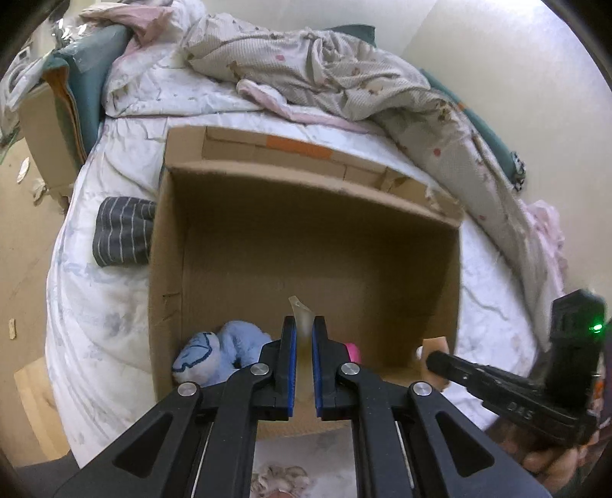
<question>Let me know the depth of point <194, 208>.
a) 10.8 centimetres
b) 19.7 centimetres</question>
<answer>b)</answer>
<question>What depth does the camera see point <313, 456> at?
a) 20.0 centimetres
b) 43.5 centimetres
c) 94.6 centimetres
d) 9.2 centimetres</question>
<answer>a)</answer>
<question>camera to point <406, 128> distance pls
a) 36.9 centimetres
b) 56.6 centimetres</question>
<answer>b)</answer>
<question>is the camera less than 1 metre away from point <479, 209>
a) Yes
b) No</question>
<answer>a)</answer>
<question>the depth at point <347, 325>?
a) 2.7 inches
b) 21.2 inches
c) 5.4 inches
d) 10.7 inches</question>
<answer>d)</answer>
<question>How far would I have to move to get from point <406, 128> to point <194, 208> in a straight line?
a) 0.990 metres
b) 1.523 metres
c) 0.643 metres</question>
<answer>c)</answer>
